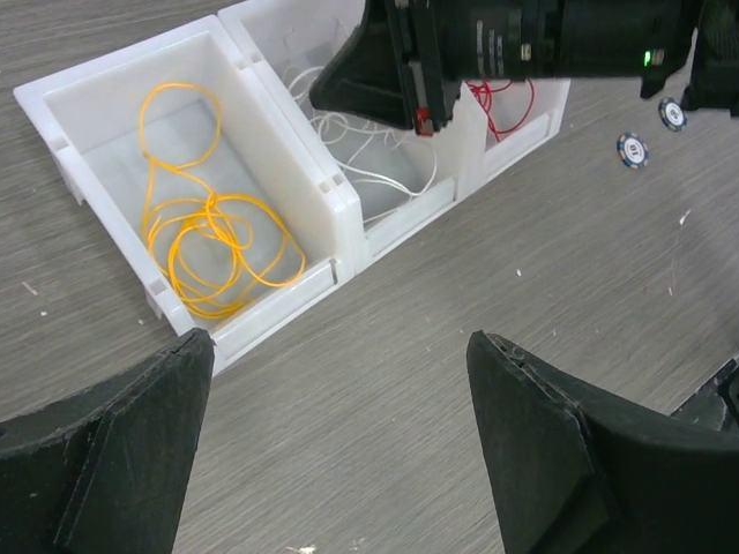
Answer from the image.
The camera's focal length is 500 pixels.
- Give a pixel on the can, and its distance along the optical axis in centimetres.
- not in frame
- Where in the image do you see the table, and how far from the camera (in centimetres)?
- [514, 300], 43.5 cm
